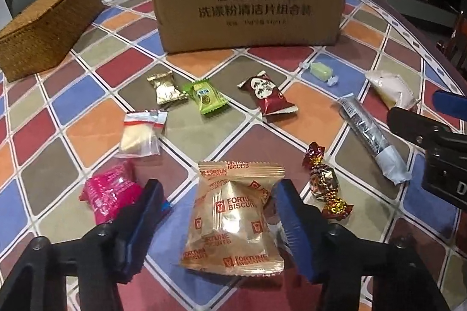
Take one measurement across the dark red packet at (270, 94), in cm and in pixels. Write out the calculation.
Actual size: about 2.5 cm
Endpoints: (258, 106), (278, 88)
Size in the image = sqrt((278 - 258)^2 + (106 - 88)^2) = 27 px
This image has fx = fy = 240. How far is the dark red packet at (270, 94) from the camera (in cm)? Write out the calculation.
Distance from the camera = focal length * actual size / size in the image = 240 * 2.5 / 27 = 22.2 cm
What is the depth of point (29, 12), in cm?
31.0
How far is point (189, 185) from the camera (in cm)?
17.8
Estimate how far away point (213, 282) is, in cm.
12.9
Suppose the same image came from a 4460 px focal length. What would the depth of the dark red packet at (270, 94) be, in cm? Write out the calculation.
Distance from the camera = focal length * actual size / size in the image = 4460 * 2.5 / 27 = 413.0 cm
